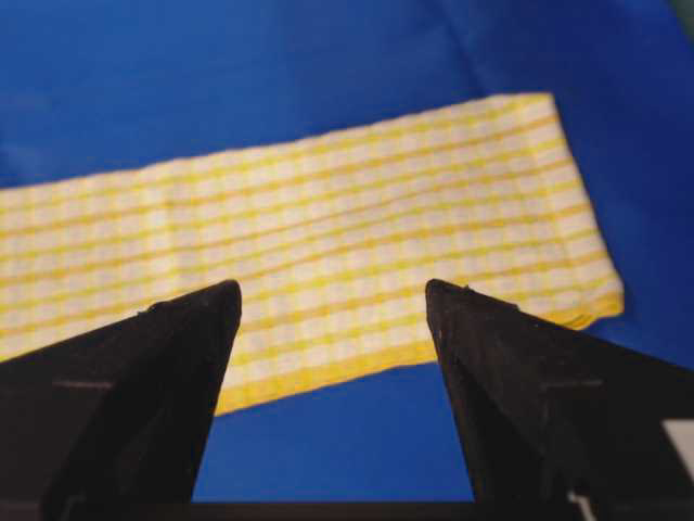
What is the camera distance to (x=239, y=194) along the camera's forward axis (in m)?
0.36

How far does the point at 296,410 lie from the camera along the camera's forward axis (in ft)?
1.05

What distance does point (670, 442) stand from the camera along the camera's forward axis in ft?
0.24

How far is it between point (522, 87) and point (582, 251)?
10.9cm

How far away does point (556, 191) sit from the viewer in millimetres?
361

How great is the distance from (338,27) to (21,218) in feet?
0.69

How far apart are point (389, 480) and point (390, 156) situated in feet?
0.54

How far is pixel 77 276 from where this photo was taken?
33.9 cm

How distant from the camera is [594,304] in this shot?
1.093 ft

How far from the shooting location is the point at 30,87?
40.5cm

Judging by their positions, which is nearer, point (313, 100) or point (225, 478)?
point (225, 478)

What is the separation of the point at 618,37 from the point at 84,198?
12.44 inches

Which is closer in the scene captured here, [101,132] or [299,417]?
[299,417]

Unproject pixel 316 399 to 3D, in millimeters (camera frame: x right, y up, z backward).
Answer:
(-12, -59, -321)

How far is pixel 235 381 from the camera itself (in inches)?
12.54

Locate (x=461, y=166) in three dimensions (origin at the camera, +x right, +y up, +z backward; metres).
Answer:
(0.062, 0.055, -0.369)

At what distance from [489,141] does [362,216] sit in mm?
82

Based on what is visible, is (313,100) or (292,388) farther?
(313,100)

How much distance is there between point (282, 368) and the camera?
32.4cm

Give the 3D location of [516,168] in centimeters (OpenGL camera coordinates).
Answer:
(9.1, 5.3, -36.8)

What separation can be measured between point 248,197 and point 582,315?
17.4 cm
